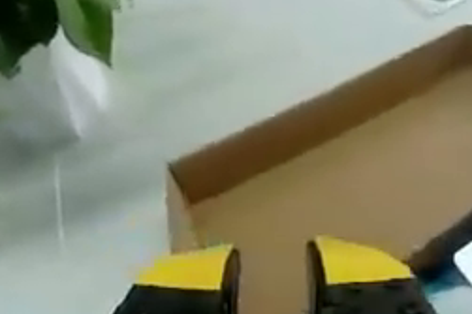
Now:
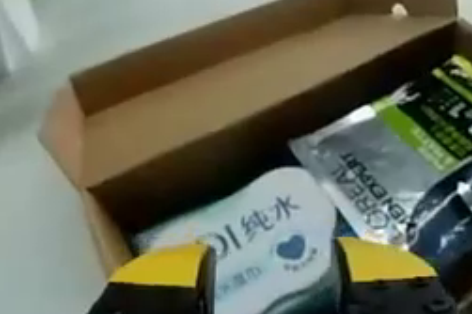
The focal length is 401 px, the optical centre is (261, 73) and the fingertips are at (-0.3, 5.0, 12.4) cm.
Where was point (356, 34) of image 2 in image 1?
out of view
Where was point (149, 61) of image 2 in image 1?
[263, 140]
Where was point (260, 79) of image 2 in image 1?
[387, 159]
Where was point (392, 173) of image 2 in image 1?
out of view
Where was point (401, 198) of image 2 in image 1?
out of view
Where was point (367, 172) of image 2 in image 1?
out of view
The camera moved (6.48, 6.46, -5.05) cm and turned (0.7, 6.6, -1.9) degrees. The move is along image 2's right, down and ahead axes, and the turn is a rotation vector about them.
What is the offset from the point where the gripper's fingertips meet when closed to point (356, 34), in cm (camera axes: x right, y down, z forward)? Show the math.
In image 1: out of view, so can't triangulate
Estimated depth: about 33.3 cm
Right of the camera: about 8.1 cm
Down from the camera: about -3.3 cm
Offset = (right, down, depth) - fingertips = (8.1, -3.3, 33.3) - (-0.3, 5.0, 12.4) = (8.4, -8.3, 20.9) cm
Between the fingers? no
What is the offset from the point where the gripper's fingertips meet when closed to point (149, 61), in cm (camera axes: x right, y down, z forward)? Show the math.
In image 1: (263, 140)
Lens distortion: small
Without the rotation = (263, 140) rotated by (-0.7, -6.6, 1.9) degrees = (214, 145)
Parallax in y = 145 - 61 = 84 px
Pixels from centre = 145 - 73 = 72 px
Depth = (focal length * move down - pixels from centre * move ahead) / parallax = (401 * 6.46 - 72 * (-5.05)) / 84 = (2590.46 - (-363.6)) / 84 = 2954.06 / 84 = 35.2 cm
Right of the camera: about -10.1 cm
Down from the camera: about -1.1 cm
Offset = (right, down, depth) - fingertips = (-10.1, -1.1, 35.2) - (-0.3, 5.0, 12.4) = (-9.8, -6.1, 22.8) cm
Between the fingers? no
